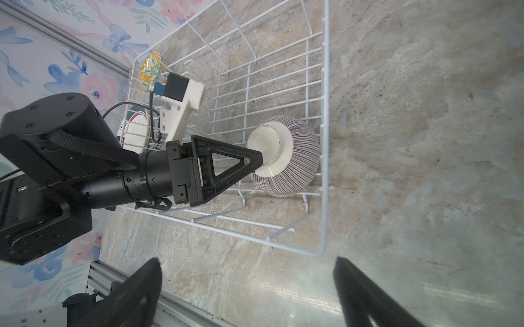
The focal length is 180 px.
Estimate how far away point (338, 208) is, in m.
0.243
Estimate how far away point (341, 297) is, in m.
0.089
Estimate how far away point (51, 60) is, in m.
0.631
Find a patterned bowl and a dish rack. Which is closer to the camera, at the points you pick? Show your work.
Patterned bowl: pixel (286, 141), depth ≈ 22.3 cm
Dish rack: pixel (252, 48), depth ≈ 35.7 cm
Comparison: 22.3 < 35.7
Closer to the camera: patterned bowl
